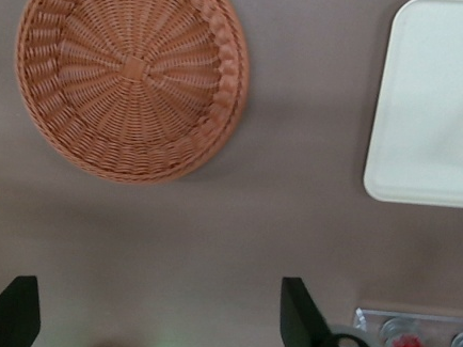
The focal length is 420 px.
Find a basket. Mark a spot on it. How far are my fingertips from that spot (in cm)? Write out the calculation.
Where the fingertips would meet: at (163, 283), depth: about 16.3 cm
Basket: at (132, 57), depth: about 53.8 cm
Ahead = object depth - fingertip depth = 53.8 - 16.3 = 37.5 cm
Right of the fingertips: about -6.7 cm
Down from the fingertips: about -17.4 cm
Straight-line distance = sqrt(ahead^2 + right^2 + down^2) = sqrt(37.5^2 + (-6.7)^2 + (-17.4)^2) = 41.9 cm
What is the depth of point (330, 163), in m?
0.57
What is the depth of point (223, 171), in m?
0.59
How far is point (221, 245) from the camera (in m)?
0.63
